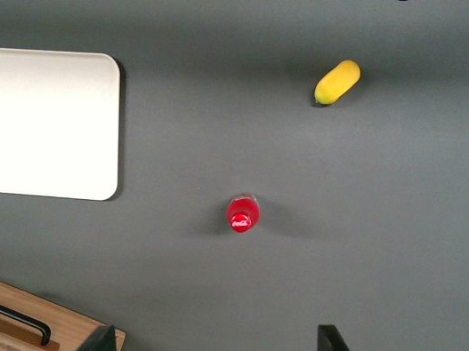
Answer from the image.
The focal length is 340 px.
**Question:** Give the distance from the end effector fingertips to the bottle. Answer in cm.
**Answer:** Approx. 32.6 centimeters

